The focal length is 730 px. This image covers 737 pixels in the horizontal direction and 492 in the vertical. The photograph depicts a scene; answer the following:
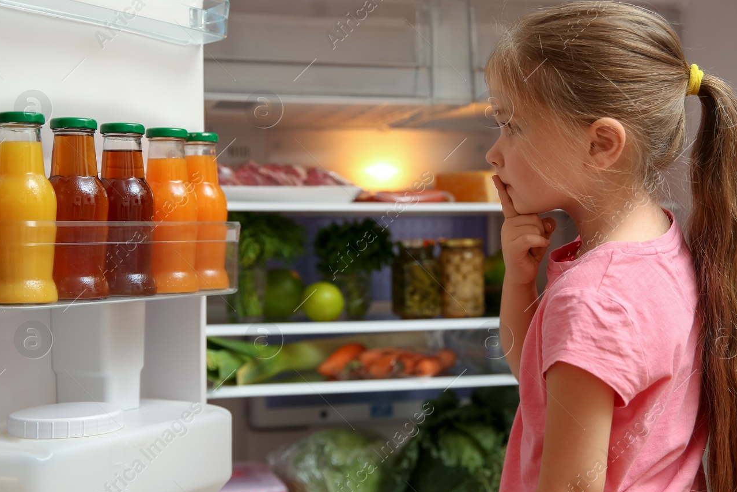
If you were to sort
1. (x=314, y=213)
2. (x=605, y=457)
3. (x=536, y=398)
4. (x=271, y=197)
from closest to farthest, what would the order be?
(x=605, y=457)
(x=536, y=398)
(x=271, y=197)
(x=314, y=213)

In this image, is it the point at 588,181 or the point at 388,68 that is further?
the point at 388,68

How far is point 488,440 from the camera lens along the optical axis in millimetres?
1681

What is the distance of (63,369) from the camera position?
1030mm

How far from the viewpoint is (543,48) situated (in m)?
0.80

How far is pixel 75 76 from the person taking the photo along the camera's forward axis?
949 millimetres

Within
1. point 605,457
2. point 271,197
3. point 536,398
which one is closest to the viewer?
point 605,457

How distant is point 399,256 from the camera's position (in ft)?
5.84

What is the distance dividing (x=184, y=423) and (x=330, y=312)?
67cm

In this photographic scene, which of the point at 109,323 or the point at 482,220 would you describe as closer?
the point at 109,323

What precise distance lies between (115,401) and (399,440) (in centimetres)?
93

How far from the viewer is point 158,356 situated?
3.80 ft

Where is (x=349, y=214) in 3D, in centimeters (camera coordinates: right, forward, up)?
(-5, 186, 8)

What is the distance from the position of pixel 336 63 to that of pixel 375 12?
0.15 meters

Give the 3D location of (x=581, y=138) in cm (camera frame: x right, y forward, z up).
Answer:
(23, 79, 12)

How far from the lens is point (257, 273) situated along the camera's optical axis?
65.0 inches

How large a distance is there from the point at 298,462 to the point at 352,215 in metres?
0.62

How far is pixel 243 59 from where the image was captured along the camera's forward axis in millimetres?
1561

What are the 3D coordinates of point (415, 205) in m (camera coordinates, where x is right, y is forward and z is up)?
(0.10, 1.61, 0.09)

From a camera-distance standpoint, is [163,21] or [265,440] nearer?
[163,21]

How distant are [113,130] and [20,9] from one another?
0.18 meters

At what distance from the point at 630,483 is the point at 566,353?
0.19 metres

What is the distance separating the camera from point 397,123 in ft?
6.20
